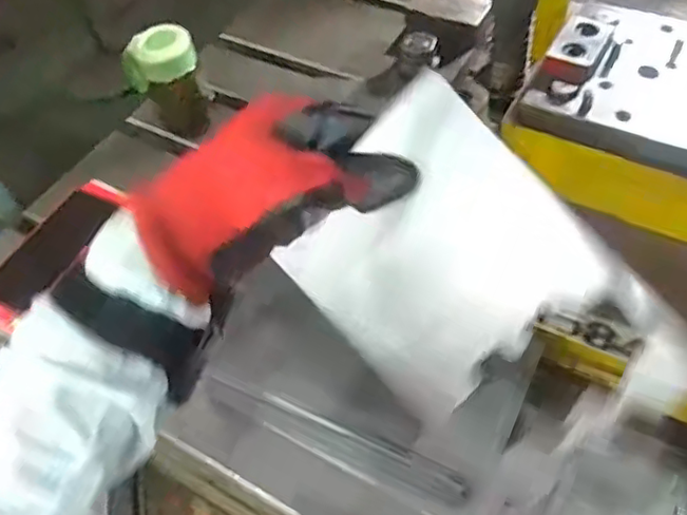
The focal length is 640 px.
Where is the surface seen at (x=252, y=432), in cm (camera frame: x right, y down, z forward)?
(-8.7, 16.8, 62.6)

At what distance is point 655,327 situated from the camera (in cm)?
31.1

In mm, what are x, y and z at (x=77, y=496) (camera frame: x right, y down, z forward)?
(-115, 104, 287)

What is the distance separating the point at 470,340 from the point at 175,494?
4.117 ft

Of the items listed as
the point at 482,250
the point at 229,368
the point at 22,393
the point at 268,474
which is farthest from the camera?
the point at 268,474

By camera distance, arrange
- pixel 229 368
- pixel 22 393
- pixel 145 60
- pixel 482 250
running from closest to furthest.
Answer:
pixel 22 393 → pixel 482 250 → pixel 229 368 → pixel 145 60

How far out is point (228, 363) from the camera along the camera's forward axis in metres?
0.550

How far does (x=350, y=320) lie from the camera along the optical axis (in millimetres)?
333

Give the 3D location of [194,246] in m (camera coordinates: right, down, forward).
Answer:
(-0.064, -0.005, 0.281)

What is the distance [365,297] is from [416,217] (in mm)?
49

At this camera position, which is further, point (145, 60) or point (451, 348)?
point (145, 60)

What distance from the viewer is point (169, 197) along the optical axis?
273 mm

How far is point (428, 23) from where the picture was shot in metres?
0.664

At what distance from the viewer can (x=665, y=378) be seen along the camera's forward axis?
317 millimetres

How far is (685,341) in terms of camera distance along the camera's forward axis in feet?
1.032

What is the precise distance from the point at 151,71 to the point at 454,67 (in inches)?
14.17

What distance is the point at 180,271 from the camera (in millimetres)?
283

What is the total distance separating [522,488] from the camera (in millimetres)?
523

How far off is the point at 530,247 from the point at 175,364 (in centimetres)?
19.0

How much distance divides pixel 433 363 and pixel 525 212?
9.0cm

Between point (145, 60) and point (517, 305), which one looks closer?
point (517, 305)

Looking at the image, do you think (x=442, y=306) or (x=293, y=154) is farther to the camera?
(x=442, y=306)

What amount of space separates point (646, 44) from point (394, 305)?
36.4 centimetres
